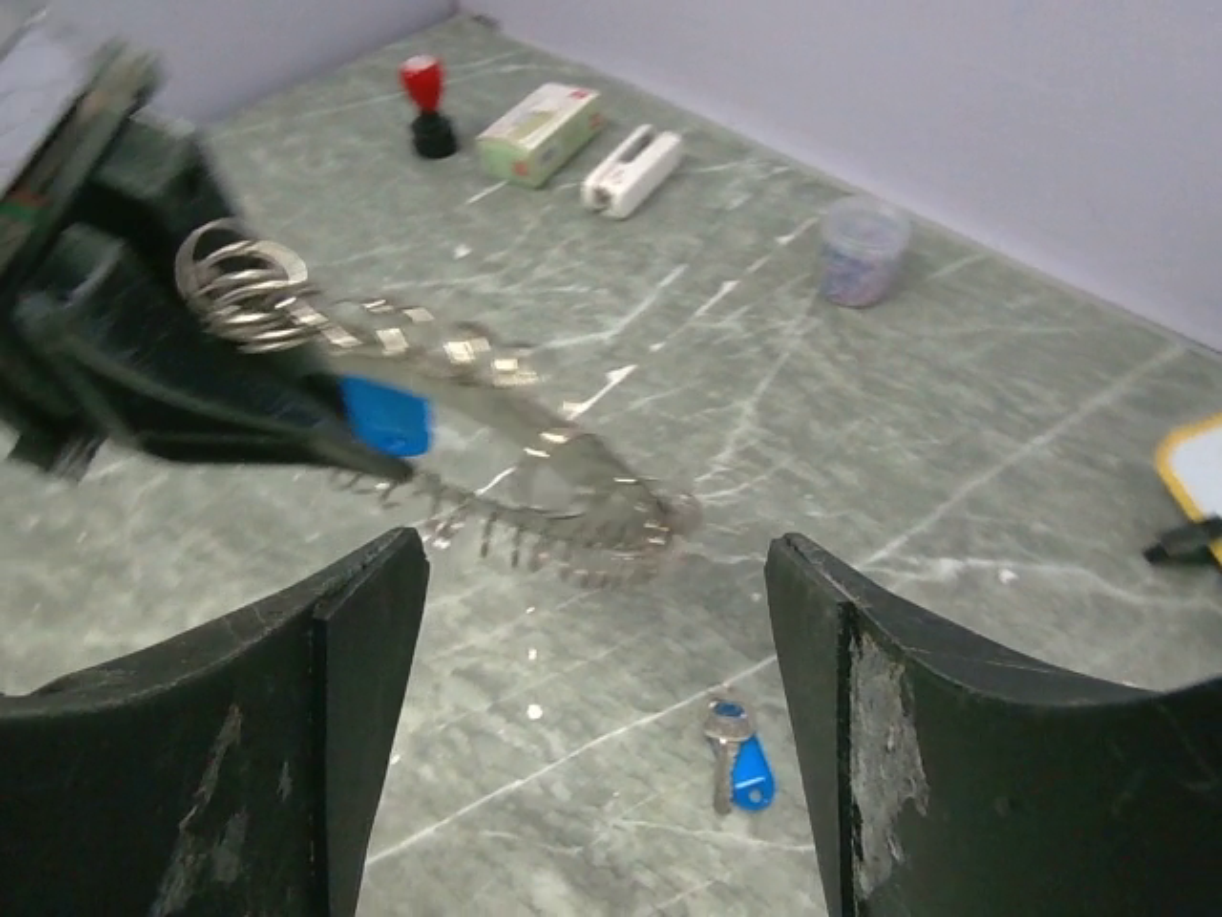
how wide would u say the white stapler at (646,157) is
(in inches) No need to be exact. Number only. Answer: 2
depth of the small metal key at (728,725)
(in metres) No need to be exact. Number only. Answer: 0.36
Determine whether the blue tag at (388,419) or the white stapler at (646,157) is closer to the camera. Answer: blue tag
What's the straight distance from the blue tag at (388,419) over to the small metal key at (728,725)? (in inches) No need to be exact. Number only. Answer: 9
